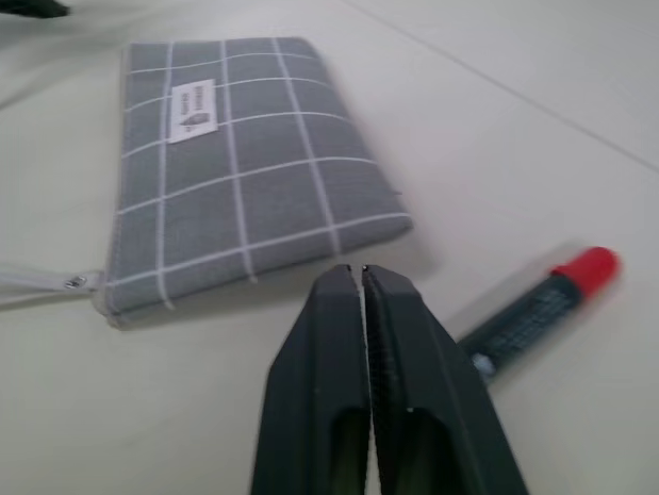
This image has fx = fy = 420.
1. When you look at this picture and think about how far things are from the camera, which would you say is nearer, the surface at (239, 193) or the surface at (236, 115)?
The surface at (239, 193)
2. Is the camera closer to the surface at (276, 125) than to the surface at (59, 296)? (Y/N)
N
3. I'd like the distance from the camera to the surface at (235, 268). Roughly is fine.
164 mm
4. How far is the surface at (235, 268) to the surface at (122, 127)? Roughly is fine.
124 mm
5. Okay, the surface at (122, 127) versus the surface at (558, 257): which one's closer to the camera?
The surface at (558, 257)
